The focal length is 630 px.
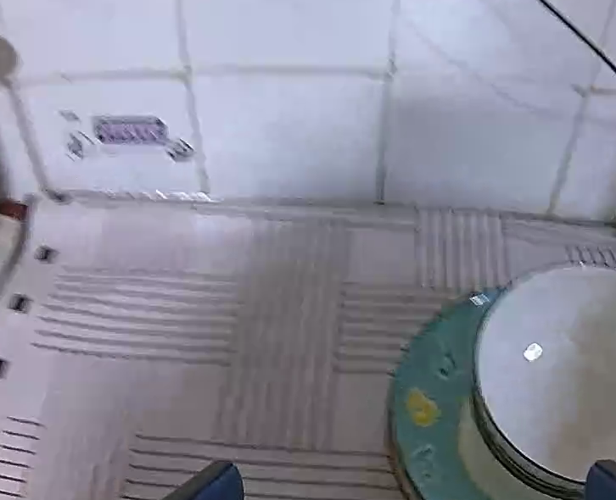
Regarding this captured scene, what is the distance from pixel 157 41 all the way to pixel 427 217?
252 mm

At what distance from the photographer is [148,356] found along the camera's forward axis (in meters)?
0.410

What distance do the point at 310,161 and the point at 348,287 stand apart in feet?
0.359

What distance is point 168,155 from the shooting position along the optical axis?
499 millimetres

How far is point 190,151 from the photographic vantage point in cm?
49.5

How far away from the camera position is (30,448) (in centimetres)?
36.5

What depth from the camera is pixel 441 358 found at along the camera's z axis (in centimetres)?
35.1

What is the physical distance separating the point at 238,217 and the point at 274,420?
0.191m

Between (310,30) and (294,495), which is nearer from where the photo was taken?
(294,495)

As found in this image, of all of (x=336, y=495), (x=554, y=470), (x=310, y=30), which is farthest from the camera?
(x=310, y=30)

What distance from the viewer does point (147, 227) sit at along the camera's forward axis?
1.641 feet

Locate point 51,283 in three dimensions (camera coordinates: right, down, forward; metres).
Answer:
(-0.199, 0.020, 0.460)

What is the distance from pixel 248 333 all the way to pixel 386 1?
0.243 meters

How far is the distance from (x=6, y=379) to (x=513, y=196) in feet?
1.346

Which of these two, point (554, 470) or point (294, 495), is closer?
point (554, 470)

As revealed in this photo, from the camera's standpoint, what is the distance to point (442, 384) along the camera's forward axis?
34.1cm

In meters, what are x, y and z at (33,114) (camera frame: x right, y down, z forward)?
(-0.227, -0.115, 0.479)

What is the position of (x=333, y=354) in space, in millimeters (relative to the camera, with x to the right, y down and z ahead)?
(16, 67, 404)

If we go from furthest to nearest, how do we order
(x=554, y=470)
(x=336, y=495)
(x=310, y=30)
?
1. (x=310, y=30)
2. (x=336, y=495)
3. (x=554, y=470)

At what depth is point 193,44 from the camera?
438 millimetres

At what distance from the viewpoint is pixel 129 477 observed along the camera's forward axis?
351 mm

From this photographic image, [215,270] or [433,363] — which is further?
[215,270]

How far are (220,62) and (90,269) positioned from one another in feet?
0.596
